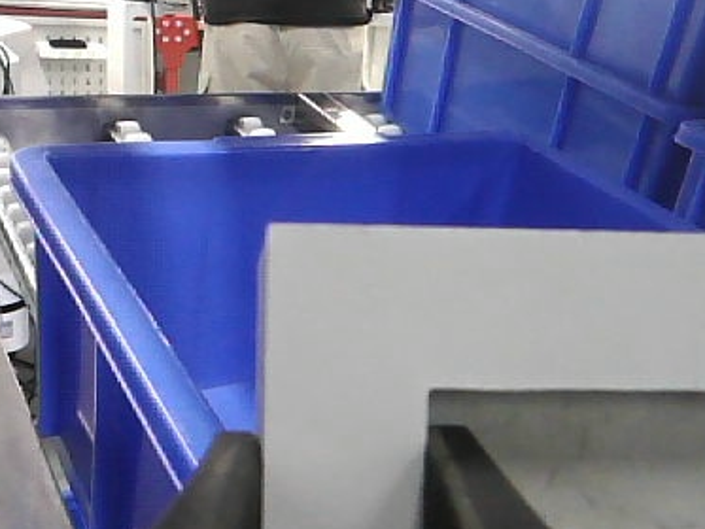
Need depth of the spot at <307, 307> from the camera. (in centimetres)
Close to 10.6 cm.

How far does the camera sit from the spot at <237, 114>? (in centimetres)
Approximately 110.8 cm.

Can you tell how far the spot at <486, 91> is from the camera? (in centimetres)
That's 95.3 cm.

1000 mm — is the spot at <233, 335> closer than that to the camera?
yes

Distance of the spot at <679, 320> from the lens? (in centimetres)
11.1 cm or so.

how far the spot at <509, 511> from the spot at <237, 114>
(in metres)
Around 1.043 m, point to point.

